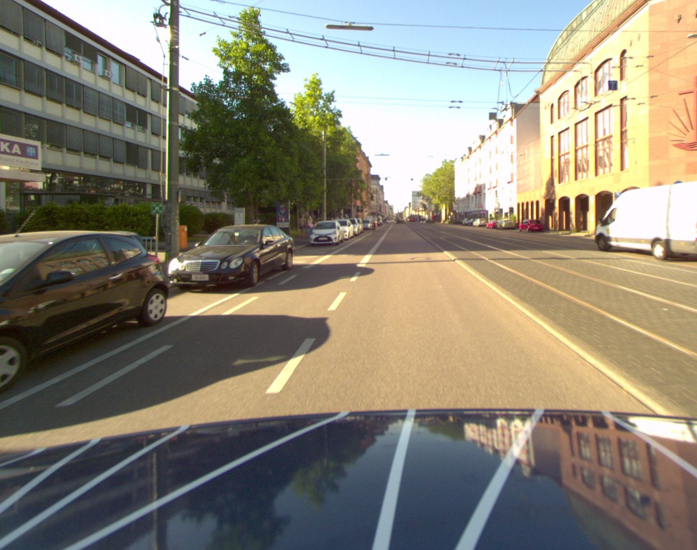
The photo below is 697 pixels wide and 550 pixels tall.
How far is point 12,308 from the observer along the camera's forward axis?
14.7 ft

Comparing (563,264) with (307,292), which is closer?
(307,292)

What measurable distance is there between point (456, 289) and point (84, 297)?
6.31 metres

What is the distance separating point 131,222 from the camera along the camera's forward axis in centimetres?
1905

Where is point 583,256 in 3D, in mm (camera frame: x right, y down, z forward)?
(8982, -651, 13064)

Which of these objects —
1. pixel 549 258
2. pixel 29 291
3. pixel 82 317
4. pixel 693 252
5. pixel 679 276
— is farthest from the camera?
pixel 549 258

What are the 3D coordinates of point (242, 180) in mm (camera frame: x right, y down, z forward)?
(-5841, -5584, 22615)

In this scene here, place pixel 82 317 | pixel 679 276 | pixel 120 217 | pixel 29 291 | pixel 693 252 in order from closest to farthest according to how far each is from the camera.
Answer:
pixel 29 291 → pixel 82 317 → pixel 679 276 → pixel 693 252 → pixel 120 217

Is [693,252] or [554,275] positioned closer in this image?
[554,275]

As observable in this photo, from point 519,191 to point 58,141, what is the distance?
4833 cm

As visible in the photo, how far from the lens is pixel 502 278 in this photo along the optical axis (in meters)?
9.03

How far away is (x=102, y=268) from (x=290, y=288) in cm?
462

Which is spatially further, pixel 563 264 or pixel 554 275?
pixel 563 264

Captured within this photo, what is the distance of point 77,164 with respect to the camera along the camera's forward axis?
30.6 m

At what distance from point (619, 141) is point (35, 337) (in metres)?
32.2

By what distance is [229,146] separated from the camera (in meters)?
25.7

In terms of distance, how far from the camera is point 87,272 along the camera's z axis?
5507 millimetres

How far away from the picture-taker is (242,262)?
9.29 meters

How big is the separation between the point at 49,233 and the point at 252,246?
14.5 metres

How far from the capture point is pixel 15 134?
85.5 feet

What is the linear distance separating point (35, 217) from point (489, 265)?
66.6 feet

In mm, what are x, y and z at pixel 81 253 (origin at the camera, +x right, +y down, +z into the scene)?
(-3223, -324, 5362)

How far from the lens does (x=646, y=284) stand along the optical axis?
755cm
